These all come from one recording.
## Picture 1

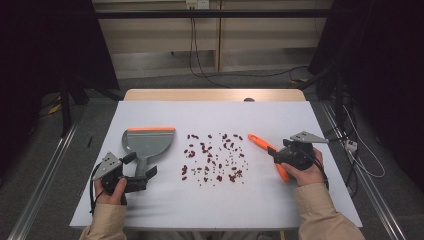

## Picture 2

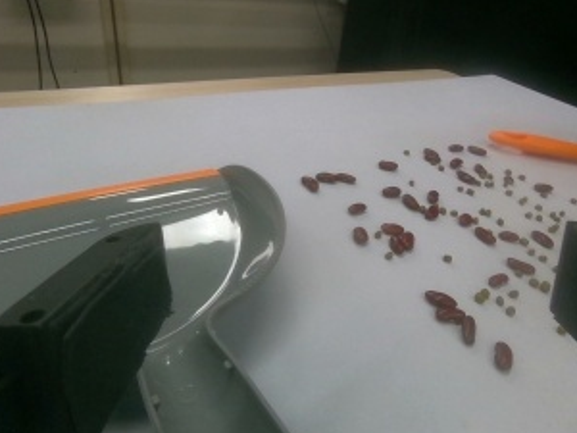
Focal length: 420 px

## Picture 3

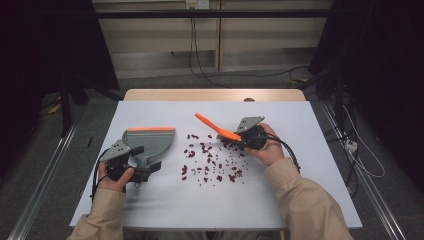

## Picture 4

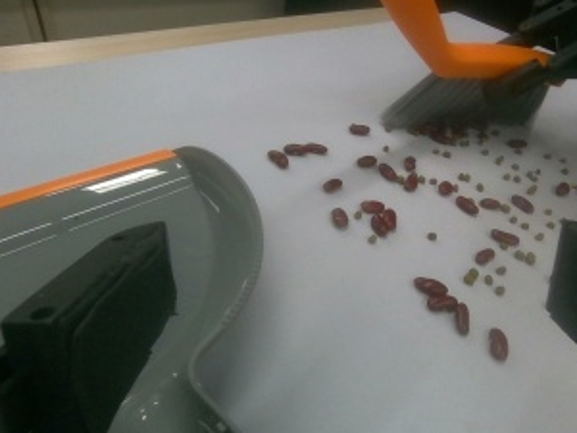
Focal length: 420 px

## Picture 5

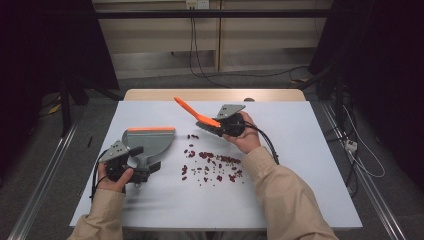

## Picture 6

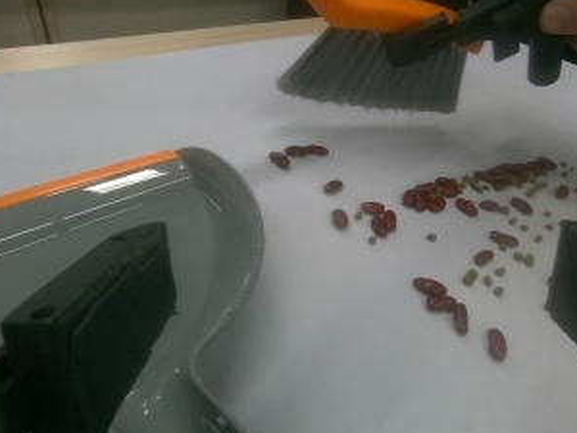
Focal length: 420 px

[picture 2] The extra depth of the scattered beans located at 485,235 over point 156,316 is 6.9 in.
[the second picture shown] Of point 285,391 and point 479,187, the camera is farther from point 479,187.
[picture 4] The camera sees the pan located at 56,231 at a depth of 8.0 in.
